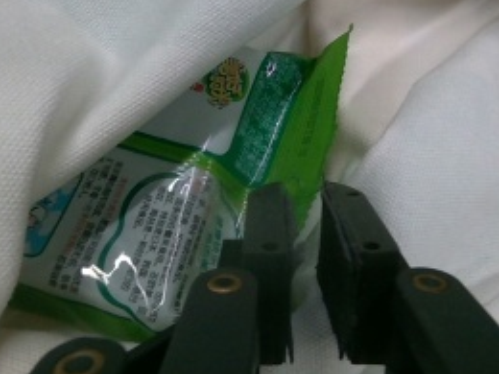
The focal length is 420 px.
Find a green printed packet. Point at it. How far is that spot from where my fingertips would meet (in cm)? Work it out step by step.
Where the fingertips would meet: at (298, 219), depth ≈ 11.4 cm
Green printed packet: at (129, 231), depth ≈ 11.2 cm
Ahead = object depth - fingertip depth = 11.2 - 11.4 = -0.2 cm
Right of the fingertips ≈ -4.6 cm
Down from the fingertips ≈ 0.3 cm
Straight-line distance = √(ahead² + right² + down²) = √((-0.2)² + (-4.6)² + 0.3²) = 4.6 cm
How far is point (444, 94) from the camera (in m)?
0.119
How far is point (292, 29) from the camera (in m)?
0.157
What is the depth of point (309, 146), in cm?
11.4
